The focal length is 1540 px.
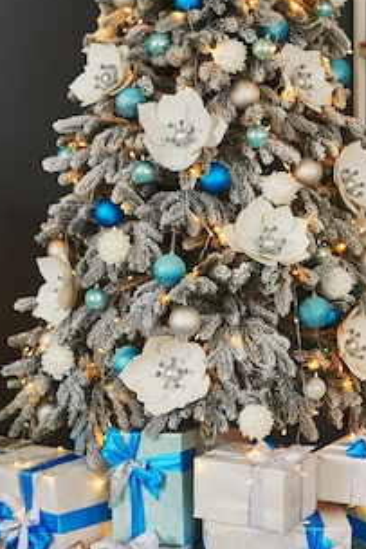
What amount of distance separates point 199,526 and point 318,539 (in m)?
0.34

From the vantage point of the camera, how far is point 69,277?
156 inches

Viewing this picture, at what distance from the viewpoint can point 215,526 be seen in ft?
12.0

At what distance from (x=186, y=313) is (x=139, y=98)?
56cm

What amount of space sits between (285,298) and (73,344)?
0.57 m

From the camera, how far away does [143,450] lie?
3.77 m

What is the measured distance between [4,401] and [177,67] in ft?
4.25

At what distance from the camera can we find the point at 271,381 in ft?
12.5

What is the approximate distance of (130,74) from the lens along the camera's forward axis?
3.88 metres

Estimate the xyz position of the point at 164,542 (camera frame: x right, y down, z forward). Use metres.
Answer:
(-0.04, 0.65, 3.76)

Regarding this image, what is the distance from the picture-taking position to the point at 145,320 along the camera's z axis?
3758 millimetres

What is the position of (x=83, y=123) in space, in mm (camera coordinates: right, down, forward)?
(-254, -386, 3948)

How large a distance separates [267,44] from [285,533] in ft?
3.89

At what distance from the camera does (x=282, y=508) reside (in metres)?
3.57

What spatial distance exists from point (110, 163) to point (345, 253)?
2.16ft

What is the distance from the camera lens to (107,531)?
3940 mm

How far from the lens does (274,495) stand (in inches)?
141

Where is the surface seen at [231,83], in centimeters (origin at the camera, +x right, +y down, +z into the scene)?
(12, -47, 384)
